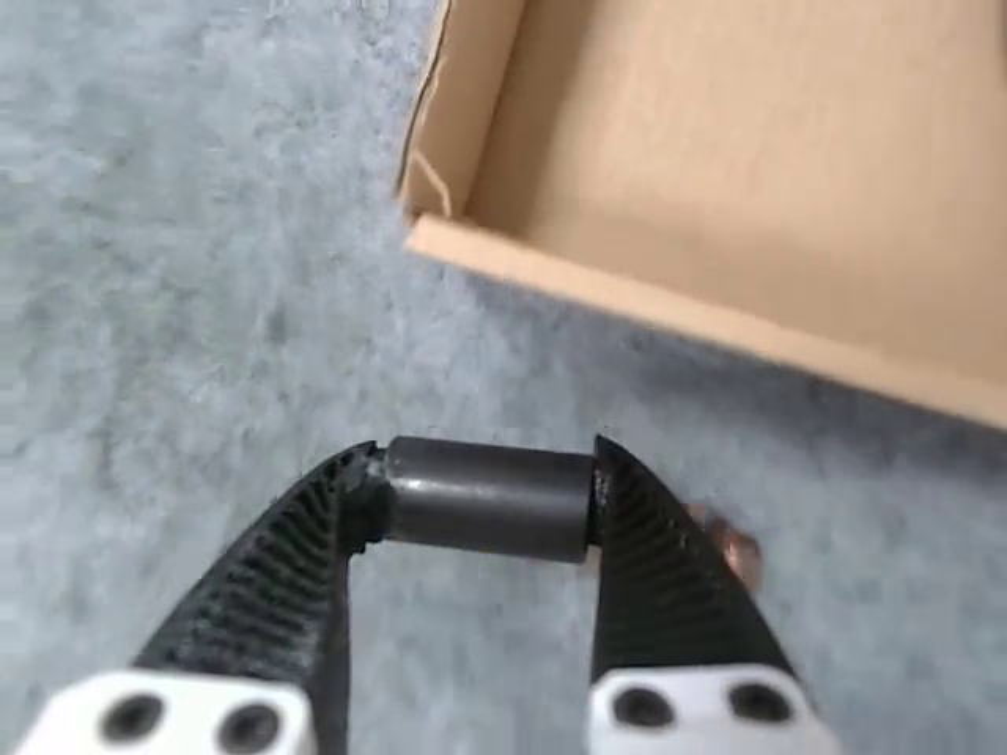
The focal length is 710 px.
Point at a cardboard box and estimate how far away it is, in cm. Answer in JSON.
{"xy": [756, 175], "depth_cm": 14.1}
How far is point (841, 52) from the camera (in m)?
0.138
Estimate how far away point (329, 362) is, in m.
0.153
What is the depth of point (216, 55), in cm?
14.8
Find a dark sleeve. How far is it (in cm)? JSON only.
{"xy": [480, 500], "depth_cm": 11.3}
